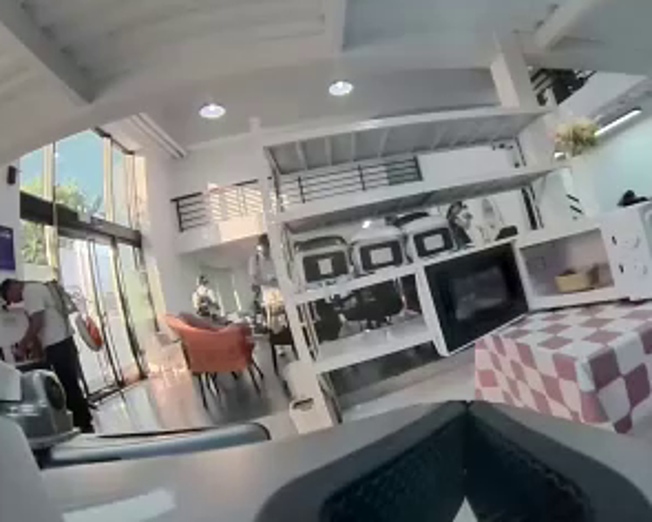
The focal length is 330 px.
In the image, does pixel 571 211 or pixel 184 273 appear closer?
pixel 571 211

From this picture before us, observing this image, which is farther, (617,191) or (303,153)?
(617,191)

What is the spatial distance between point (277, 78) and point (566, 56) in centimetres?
274.4

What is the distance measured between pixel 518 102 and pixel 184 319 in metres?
3.57

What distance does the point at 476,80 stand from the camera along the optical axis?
10.829 ft

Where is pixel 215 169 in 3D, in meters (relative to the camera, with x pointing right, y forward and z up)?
(-1.978, 6.105, 1.546)

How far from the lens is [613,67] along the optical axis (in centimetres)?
235.4

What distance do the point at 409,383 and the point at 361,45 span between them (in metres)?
2.60

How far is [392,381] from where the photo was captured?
95.00 inches

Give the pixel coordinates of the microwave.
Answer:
[597, 264]

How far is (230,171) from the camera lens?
6.08 m

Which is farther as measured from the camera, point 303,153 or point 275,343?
point 275,343

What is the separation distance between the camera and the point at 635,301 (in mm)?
599

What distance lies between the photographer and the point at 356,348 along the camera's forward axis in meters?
1.95

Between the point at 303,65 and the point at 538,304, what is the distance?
239.6 cm

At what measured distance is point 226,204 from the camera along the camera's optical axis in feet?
20.29

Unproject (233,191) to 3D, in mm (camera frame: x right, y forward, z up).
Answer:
(-1653, 6179, 1184)

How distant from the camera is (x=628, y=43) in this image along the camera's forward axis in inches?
85.63
